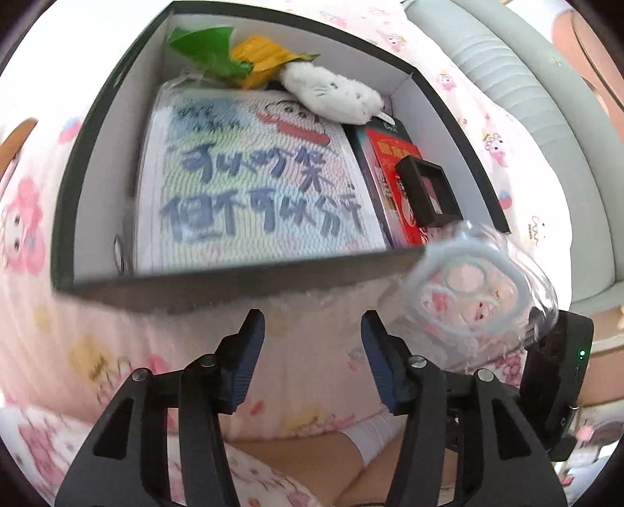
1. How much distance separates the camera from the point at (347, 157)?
It's roughly 236mm from the lens.
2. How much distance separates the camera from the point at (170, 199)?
It's roughly 166mm from the lens.
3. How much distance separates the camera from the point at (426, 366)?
It's roughly 75mm from the lens.
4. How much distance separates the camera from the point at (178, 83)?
It's roughly 181mm from the lens.
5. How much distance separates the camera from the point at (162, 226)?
It's roughly 162mm from the lens.
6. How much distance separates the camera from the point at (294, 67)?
It's roughly 198mm from the lens.
